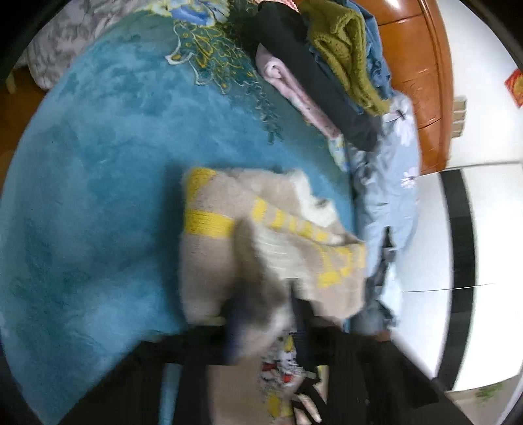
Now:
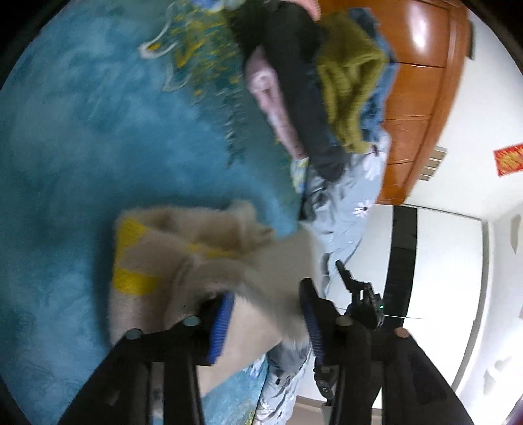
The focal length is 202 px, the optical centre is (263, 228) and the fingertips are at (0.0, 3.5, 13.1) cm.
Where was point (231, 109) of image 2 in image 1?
[257, 96]
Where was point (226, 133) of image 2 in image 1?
[259, 115]
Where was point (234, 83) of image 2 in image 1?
[252, 76]
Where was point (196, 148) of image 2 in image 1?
[237, 127]
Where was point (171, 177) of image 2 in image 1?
[221, 148]
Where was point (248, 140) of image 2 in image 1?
[280, 121]
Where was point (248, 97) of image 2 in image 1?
[268, 86]
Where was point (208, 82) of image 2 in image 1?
[230, 77]
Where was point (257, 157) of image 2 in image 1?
[293, 135]
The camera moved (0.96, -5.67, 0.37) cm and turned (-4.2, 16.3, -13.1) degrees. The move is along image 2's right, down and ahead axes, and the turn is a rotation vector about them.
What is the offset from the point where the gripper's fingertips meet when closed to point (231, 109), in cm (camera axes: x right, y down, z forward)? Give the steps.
Match in image 1: (257, 96)
Lens distortion: too large to triangulate
Depth by eye: about 20.2 cm
Right of the camera: about -3.7 cm
Down from the camera: about -13.7 cm
Offset = (right, down, depth) - fingertips = (-3.7, -13.7, 20.2) - (0.0, 3.5, 13.1) = (-3.7, -17.2, 7.1) cm
If I closed now, would that point be between the fingertips? no
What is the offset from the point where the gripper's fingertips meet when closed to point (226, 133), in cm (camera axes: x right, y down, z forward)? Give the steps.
Match in image 1: (259, 115)
Lens distortion: too large to triangulate
Depth by eye: about 20.1 cm
Right of the camera: about -4.1 cm
Down from the camera: about -10.4 cm
Offset = (right, down, depth) - fingertips = (-4.1, -10.4, 20.1) - (0.0, 3.5, 13.1) = (-4.1, -13.9, 7.0) cm
If I closed now, would that point be between the fingertips? no
